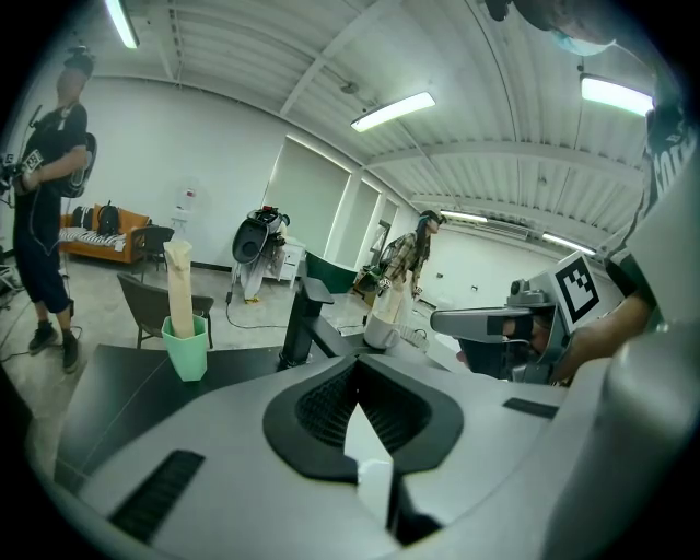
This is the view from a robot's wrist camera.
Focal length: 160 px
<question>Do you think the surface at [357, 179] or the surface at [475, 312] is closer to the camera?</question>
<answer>the surface at [475, 312]</answer>
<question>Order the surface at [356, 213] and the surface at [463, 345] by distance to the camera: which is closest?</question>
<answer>the surface at [463, 345]</answer>
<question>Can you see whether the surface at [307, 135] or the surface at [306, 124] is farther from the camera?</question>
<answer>the surface at [307, 135]</answer>
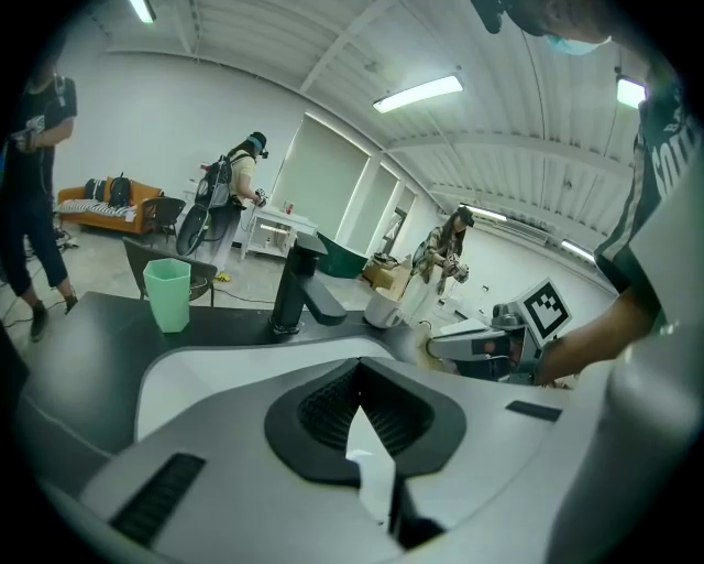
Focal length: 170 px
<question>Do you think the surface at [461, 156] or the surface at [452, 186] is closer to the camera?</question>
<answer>the surface at [461, 156]</answer>
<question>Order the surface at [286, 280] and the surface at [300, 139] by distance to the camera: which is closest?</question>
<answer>the surface at [286, 280]</answer>
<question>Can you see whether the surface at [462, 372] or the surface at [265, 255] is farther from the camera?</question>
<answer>the surface at [265, 255]</answer>
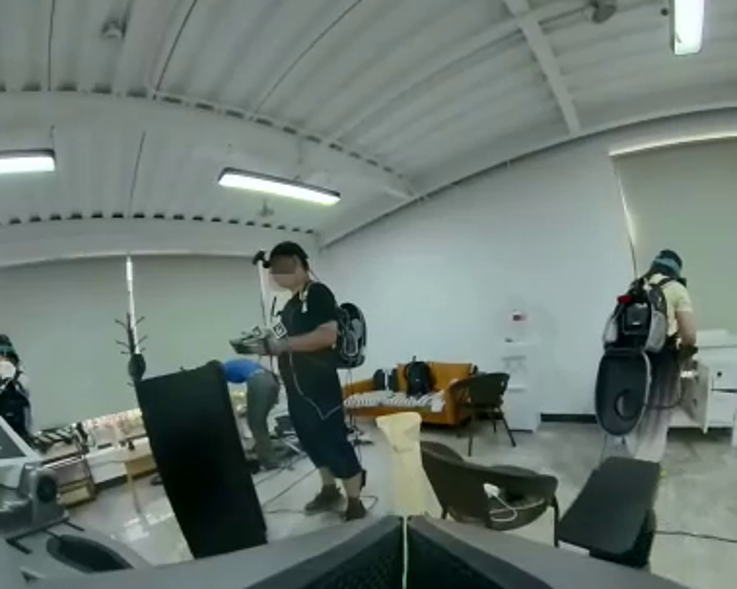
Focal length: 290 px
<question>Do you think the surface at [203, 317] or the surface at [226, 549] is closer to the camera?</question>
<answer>the surface at [226, 549]</answer>
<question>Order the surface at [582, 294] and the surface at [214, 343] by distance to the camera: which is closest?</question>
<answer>the surface at [582, 294]</answer>
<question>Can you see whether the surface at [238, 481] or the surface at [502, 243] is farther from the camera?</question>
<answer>the surface at [502, 243]</answer>
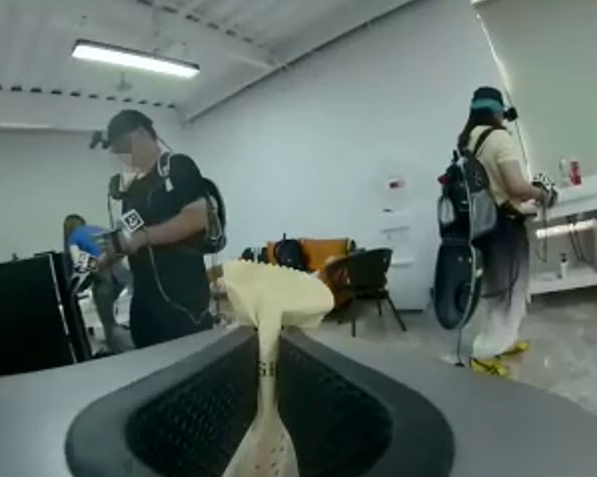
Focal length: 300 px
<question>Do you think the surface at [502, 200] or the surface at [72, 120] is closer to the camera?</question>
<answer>the surface at [502, 200]</answer>
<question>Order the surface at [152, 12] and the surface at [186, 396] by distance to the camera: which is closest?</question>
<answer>the surface at [186, 396]</answer>
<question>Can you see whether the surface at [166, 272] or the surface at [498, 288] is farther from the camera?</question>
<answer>the surface at [498, 288]</answer>
